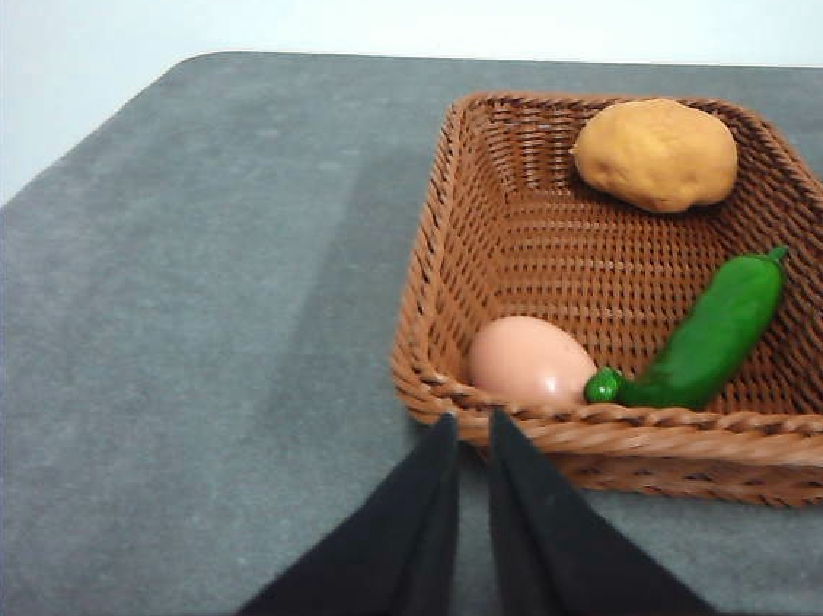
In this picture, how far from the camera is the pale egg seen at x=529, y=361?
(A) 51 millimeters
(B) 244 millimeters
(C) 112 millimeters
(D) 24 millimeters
B
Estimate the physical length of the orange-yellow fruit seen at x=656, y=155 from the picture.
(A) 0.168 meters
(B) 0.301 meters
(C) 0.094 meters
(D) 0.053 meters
C
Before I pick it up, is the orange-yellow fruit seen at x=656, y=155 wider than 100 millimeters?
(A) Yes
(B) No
B
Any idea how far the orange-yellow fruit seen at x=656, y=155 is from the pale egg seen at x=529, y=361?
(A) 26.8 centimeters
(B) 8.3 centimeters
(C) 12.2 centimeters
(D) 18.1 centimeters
D
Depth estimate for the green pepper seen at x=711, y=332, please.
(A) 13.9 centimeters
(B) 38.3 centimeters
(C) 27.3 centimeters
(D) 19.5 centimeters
C
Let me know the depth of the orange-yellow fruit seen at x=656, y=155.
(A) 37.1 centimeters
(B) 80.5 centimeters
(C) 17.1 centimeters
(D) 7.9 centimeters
A
